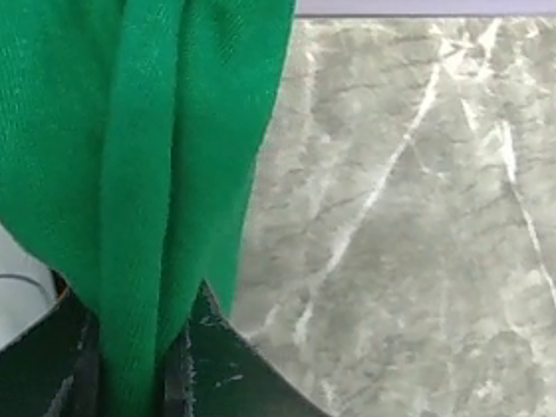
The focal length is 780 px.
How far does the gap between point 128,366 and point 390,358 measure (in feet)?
1.015

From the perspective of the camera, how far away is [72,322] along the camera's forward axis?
104mm

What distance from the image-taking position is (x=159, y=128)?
10.9cm

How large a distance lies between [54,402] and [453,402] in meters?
0.343

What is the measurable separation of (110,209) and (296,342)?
0.277 m

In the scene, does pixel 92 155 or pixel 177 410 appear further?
pixel 92 155

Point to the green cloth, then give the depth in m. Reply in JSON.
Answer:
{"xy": [72, 78], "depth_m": 0.121}

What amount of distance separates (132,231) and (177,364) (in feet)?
0.078

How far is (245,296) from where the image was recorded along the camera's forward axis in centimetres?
37.2

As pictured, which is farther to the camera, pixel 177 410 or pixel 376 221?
pixel 376 221

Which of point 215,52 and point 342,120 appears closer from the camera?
point 215,52

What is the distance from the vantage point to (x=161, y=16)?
0.361 feet

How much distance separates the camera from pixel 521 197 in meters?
0.420

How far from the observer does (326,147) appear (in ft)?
1.289

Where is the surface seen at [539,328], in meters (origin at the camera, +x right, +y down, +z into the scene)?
(0.131, 0.061, 0.413)

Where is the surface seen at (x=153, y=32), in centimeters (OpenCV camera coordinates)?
(-1.8, -2.5, 10.9)

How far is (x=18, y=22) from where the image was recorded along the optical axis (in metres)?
0.119

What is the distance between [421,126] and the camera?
41.0cm
